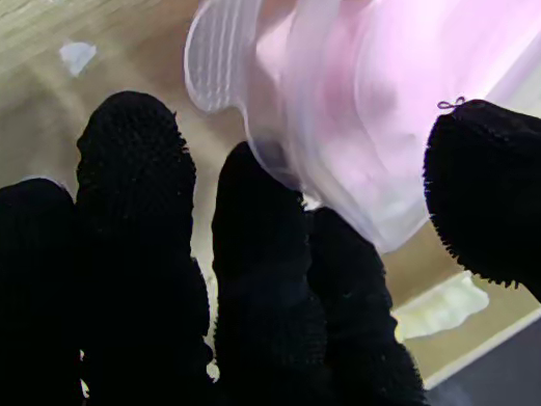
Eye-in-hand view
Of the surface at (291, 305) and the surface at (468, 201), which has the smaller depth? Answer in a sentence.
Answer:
The surface at (468, 201) is closest.
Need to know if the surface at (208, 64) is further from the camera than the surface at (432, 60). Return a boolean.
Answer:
false
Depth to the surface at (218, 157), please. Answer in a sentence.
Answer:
That's 6.7 in.
